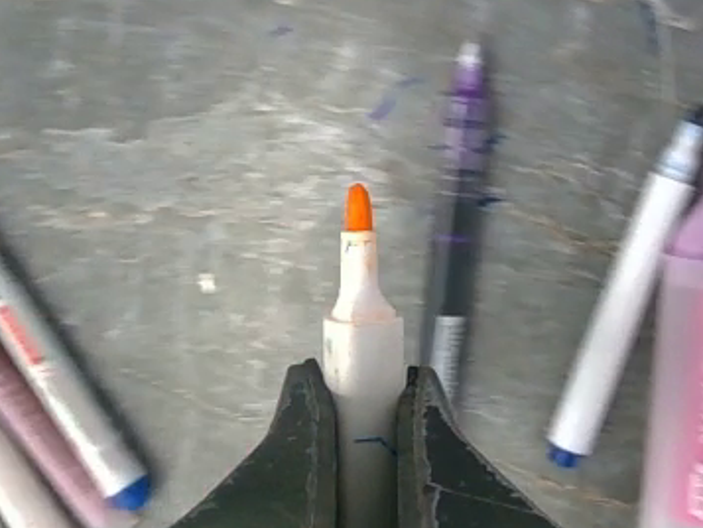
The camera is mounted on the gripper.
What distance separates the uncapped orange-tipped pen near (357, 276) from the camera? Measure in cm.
~13.9 centimeters
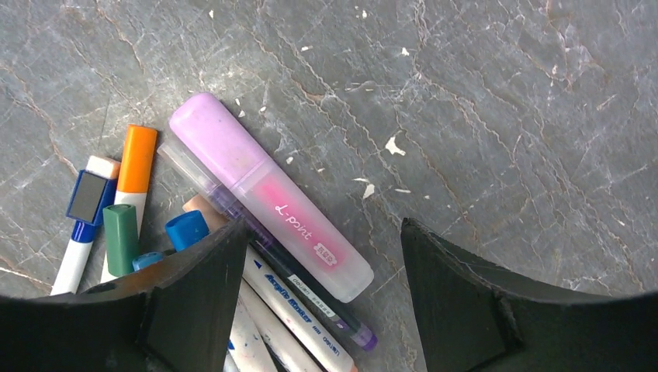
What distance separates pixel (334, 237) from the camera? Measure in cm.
~15.7 centimeters
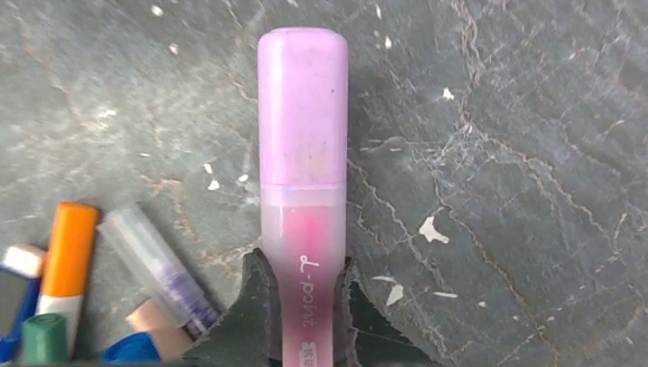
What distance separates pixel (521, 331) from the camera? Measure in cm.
~17.5 centimeters
